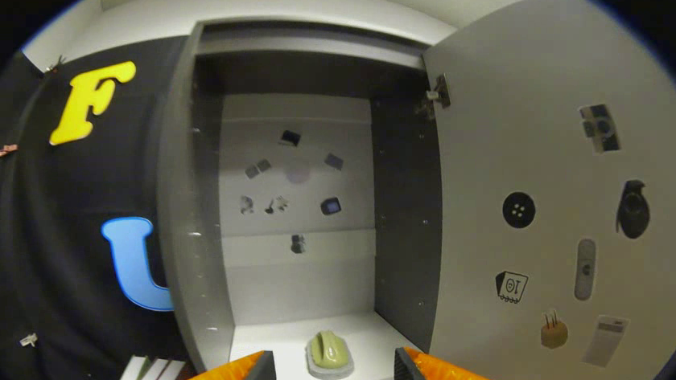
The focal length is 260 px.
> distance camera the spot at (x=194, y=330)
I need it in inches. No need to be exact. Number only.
9
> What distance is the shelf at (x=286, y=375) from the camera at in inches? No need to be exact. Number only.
12
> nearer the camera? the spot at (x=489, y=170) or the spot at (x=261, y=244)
spot at (x=489, y=170)
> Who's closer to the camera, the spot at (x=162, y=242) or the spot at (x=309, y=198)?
spot at (x=162, y=242)
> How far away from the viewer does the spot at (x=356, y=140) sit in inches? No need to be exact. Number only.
24
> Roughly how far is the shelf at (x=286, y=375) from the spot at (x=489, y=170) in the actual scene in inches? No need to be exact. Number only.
18
